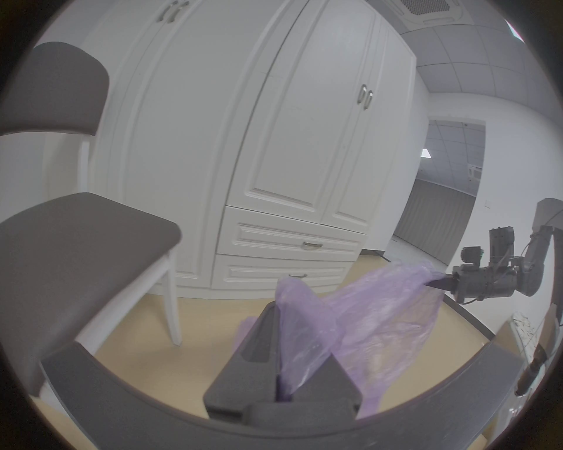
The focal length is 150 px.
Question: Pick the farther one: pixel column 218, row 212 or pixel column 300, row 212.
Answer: Pixel column 300, row 212.

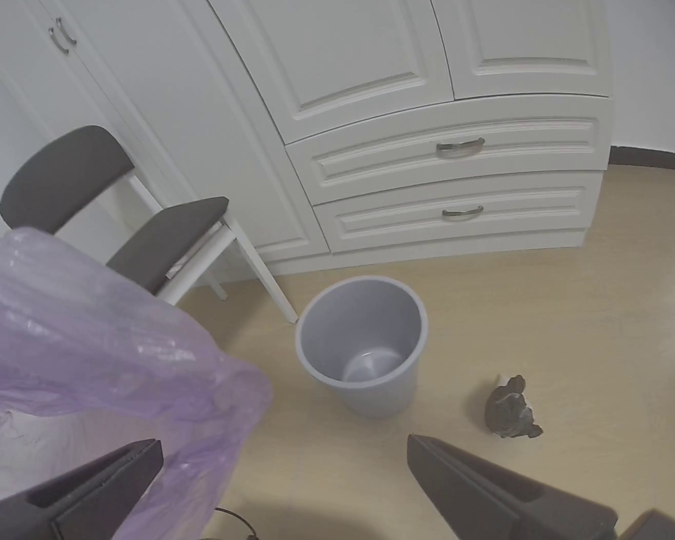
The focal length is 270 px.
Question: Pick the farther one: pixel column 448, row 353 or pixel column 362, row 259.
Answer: Pixel column 362, row 259.

